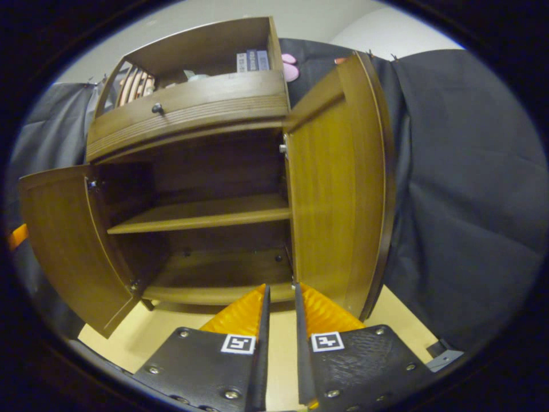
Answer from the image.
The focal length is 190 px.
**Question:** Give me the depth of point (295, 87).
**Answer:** 69.1 cm

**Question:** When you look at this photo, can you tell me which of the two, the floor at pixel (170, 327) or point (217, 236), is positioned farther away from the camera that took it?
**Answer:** point (217, 236)

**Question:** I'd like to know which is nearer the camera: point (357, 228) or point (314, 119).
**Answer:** point (357, 228)

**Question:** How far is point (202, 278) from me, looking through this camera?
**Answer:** 57.3 cm

